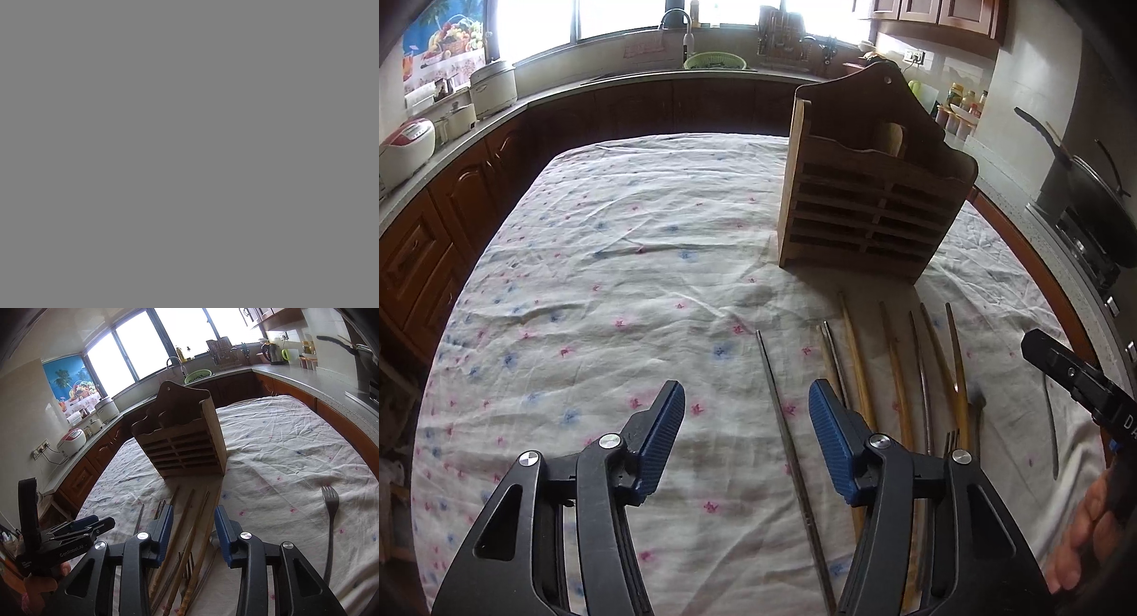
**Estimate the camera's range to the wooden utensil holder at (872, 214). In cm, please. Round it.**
20

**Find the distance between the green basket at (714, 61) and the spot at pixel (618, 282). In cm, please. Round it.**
151

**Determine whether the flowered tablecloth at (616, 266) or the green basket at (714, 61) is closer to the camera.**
flowered tablecloth

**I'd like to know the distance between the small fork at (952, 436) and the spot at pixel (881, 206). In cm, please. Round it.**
18

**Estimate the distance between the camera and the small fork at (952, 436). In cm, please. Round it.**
16

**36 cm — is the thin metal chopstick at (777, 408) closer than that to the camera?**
yes

